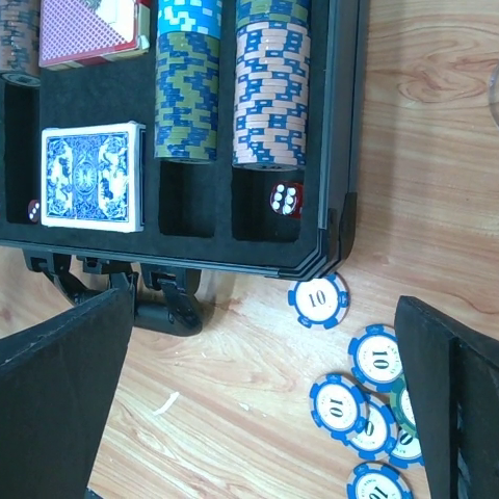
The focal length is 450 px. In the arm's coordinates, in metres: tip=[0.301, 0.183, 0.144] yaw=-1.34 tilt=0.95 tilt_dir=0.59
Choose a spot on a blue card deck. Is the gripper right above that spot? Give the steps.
Blue card deck: at (92, 158)
Spot straight below the gripper: (369, 274)
Error right in the image ≈ -0.160 m
Error up in the image ≈ 0.075 m
Image right, in the arm's axes = (cos(yaw), sin(yaw)) = (cos(-1.34), sin(-1.34)) = (0.229, -0.973)
Image up, in the arm's axes = (-sin(yaw), cos(yaw)) = (0.973, 0.229)
Move = error right · image right + error up · image up = -0.160 · (0.229, -0.973) + 0.075 · (0.973, 0.229) = (0.036, 0.173) m
New position = tip + move = (0.301, 0.183) + (0.036, 0.173) = (0.337, 0.356) m
Distance to move = √(0.036² + 0.173²) = 0.177 m
Lined up (within 0.02 m)? 0.177 ≥ 0.02, so no
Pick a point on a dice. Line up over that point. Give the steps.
Dice: at (285, 200)
Spot straight below the gripper: (369, 274)
Error right in the image ≈ -0.031 m
Error up in the image ≈ 0.042 m
Image right, in the arm's axes = (cos(yaw), sin(yaw)) = (cos(-1.34), sin(-1.34)) = (0.229, -0.973)
Image up, in the arm's axes = (-sin(yaw), cos(yaw)) = (0.973, 0.229)
Move = error right · image right + error up · image up = -0.031 · (0.229, -0.973) + 0.042 · (0.973, 0.229) = (0.034, 0.040) m
New position = tip + move = (0.301, 0.183) + (0.034, 0.040) = (0.335, 0.223) m
Distance to move = √(0.034² + 0.040²) = 0.052 m
Lined up to begin with (within 0.02 m)? 0.052 ≥ 0.02, so no
